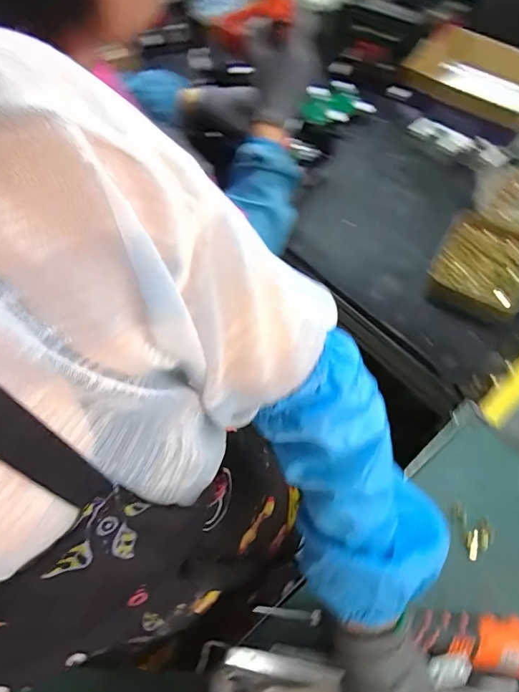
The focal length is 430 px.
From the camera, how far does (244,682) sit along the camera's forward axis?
441 mm

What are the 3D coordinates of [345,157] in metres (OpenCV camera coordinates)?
(0.175, -0.378, 0.887)

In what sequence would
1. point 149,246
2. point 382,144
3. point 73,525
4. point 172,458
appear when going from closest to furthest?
1. point 149,246
2. point 73,525
3. point 172,458
4. point 382,144

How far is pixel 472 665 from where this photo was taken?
428 mm

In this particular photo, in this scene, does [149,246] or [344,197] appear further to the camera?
[344,197]

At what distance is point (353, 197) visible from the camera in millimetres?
845

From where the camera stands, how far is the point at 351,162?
0.875 metres

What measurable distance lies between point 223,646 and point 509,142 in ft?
3.130

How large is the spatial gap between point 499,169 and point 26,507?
0.919 metres

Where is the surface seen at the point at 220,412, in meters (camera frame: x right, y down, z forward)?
(-0.026, 0.046, 0.293)

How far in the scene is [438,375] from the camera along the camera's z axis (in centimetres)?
64.3

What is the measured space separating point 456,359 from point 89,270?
60.0 centimetres

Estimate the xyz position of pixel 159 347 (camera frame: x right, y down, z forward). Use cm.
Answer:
(-5.1, 0.1, 22.5)

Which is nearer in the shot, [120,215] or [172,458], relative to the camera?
[120,215]

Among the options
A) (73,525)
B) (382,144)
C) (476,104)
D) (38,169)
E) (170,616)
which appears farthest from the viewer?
(382,144)

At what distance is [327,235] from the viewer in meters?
0.794

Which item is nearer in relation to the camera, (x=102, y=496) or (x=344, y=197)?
(x=102, y=496)

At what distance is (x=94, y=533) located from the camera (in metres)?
0.220

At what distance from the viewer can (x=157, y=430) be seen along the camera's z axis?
0.800 ft

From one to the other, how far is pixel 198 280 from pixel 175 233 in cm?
2.9

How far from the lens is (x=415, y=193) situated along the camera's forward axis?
0.831 metres

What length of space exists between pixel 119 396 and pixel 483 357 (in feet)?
1.943

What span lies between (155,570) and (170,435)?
92 millimetres
